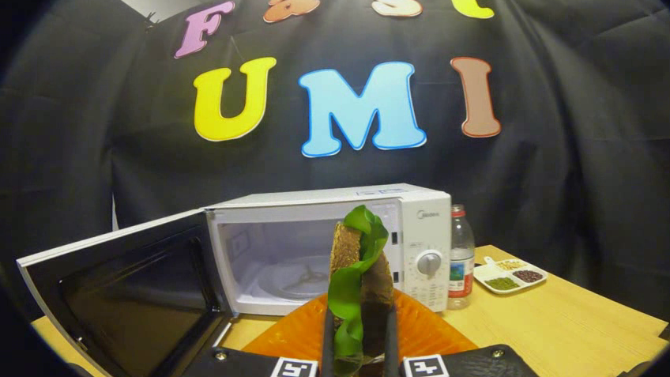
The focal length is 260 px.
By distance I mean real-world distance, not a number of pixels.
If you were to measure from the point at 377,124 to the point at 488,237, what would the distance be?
0.510 m

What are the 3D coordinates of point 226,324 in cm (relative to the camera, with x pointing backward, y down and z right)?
(-35.7, 26.3, -19.2)

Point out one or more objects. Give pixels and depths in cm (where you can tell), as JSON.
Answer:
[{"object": "white microwave", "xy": [416, 211], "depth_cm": 33.9}, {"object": "red cap", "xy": [457, 210], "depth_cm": 38.3}, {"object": "wooden table", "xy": [558, 329]}, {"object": "small white divided dish", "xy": [510, 277], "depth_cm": 42.1}, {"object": "glass turntable", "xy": [290, 282]}, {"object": "orange plate", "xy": [432, 337], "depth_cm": 7.9}]

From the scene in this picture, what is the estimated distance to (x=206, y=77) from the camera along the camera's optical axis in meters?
0.747

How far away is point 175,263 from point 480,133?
2.581 ft

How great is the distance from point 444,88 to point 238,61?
0.675m

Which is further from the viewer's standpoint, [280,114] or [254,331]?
[280,114]

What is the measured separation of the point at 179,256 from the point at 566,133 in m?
1.005

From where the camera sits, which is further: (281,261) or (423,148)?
(423,148)

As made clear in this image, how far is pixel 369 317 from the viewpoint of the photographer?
104 millimetres

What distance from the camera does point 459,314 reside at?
357 mm

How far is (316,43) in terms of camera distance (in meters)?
0.708

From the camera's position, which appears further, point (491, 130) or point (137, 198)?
point (137, 198)

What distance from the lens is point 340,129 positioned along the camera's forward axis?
0.691 meters

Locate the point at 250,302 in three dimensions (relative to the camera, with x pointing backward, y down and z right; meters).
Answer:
(-0.416, 0.237, -0.161)

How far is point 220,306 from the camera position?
36.8cm

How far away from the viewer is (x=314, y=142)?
2.310 feet

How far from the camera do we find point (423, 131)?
660mm
